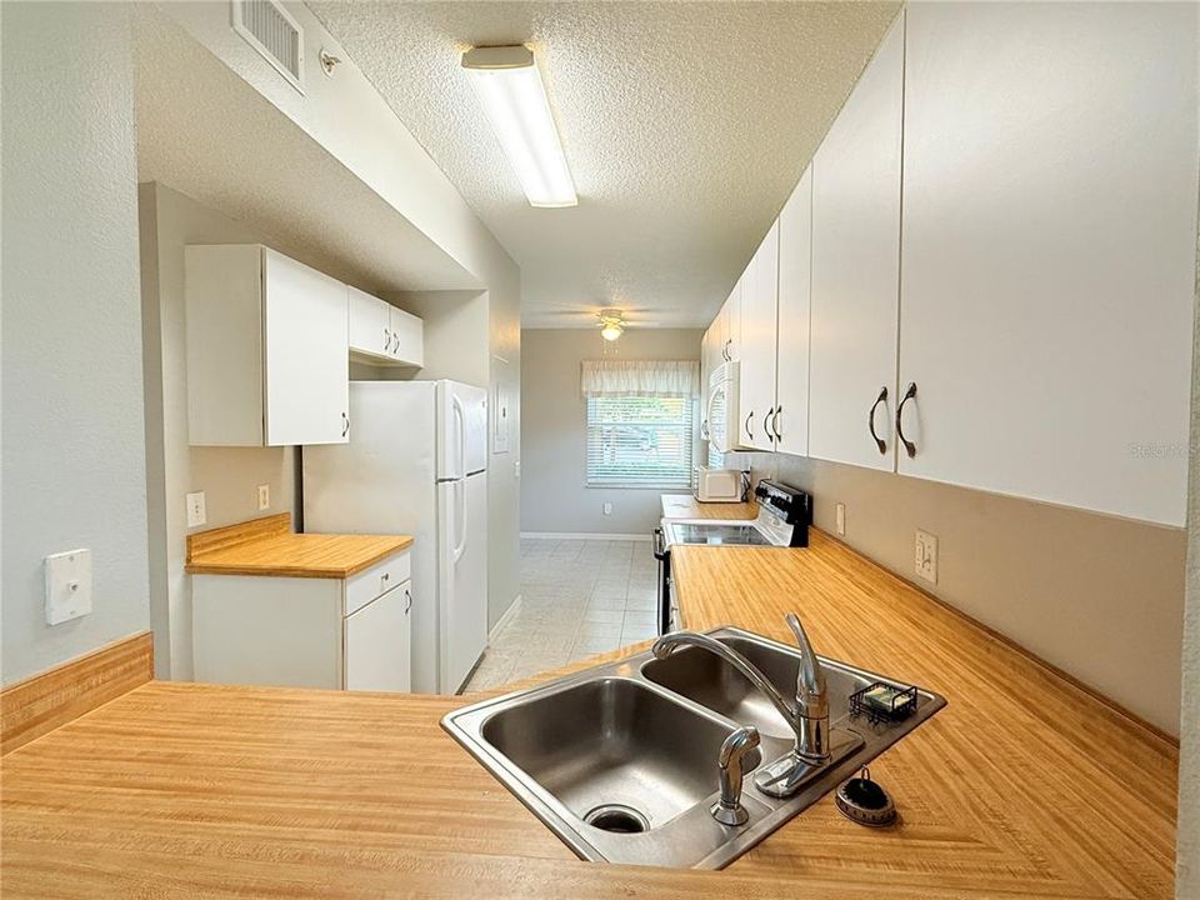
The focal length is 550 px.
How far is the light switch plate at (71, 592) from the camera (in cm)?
82.7
